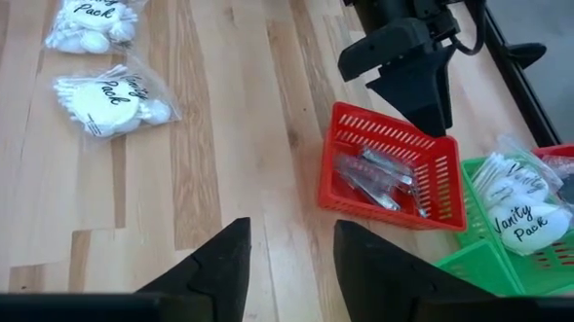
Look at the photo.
Horizontally in the image, the green basket @ (538, 274) is, relative to the red basket @ (361, 128), to the right.
The answer for where the red basket @ (361, 128) is vertically in the image relative to the green basket @ (538, 274) is up.
